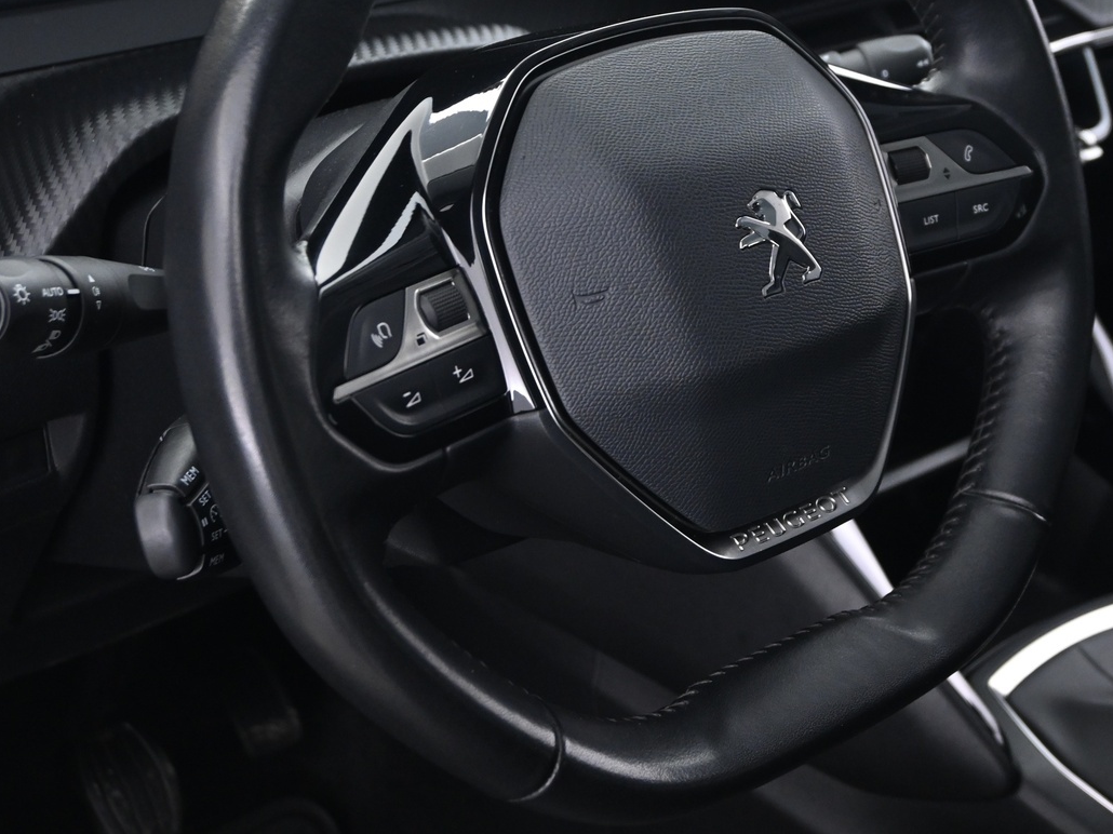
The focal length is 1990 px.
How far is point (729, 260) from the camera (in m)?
0.601
